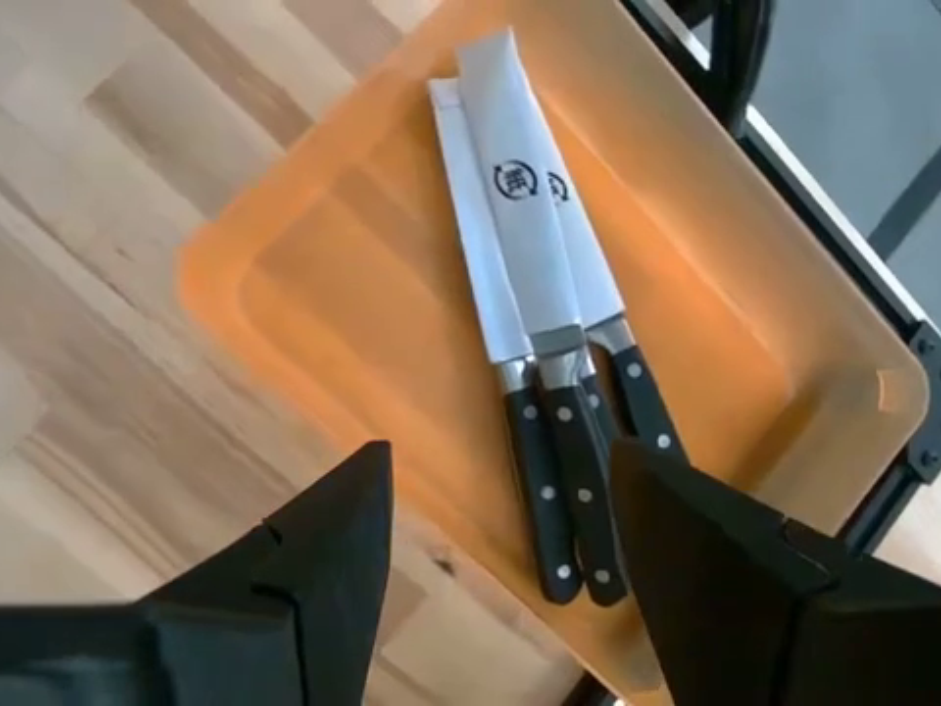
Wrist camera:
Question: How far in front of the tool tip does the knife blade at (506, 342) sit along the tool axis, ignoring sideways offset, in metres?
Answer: 0.162 metres

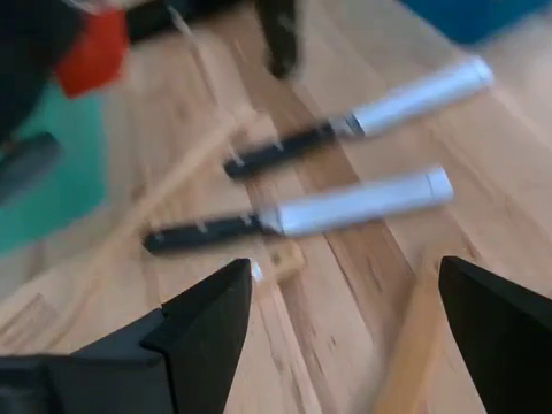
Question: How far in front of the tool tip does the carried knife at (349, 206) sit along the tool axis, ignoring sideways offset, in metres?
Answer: 0.162 metres

